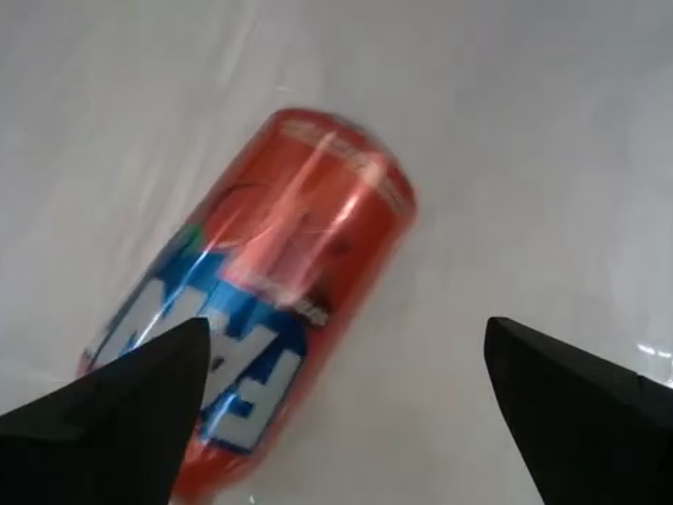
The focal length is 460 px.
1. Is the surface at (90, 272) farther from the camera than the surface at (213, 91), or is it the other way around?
surface at (213, 91)
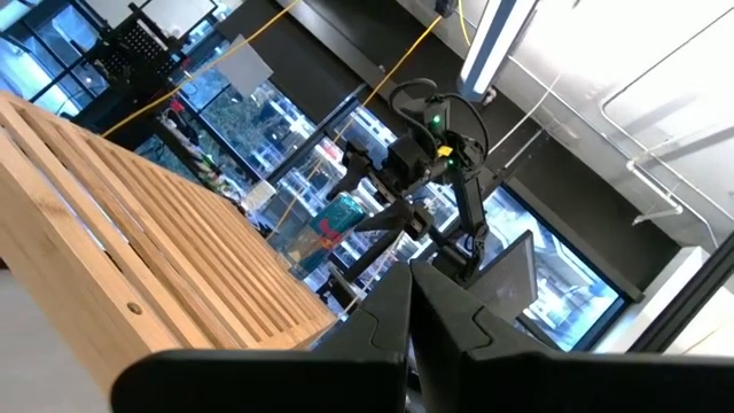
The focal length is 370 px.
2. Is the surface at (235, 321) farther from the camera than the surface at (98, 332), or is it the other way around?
surface at (235, 321)
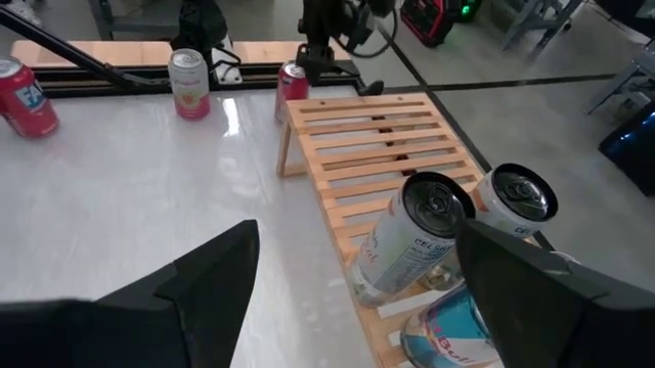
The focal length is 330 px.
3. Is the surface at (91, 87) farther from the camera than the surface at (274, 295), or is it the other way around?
surface at (91, 87)
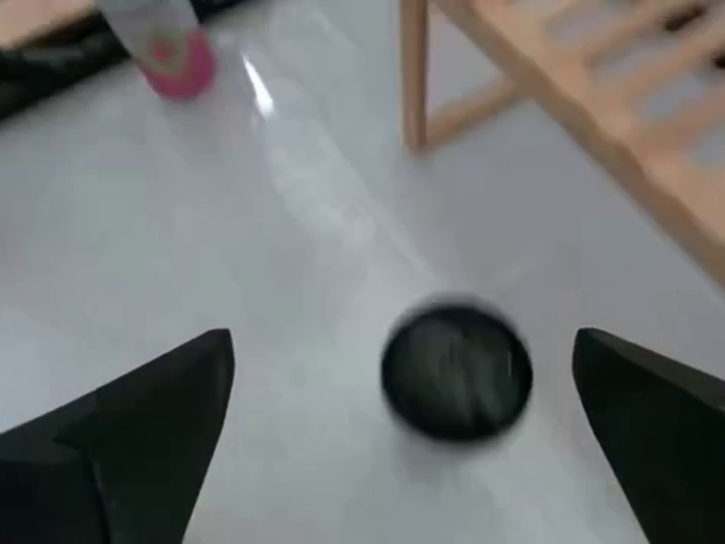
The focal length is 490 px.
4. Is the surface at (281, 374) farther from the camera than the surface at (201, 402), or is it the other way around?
surface at (281, 374)
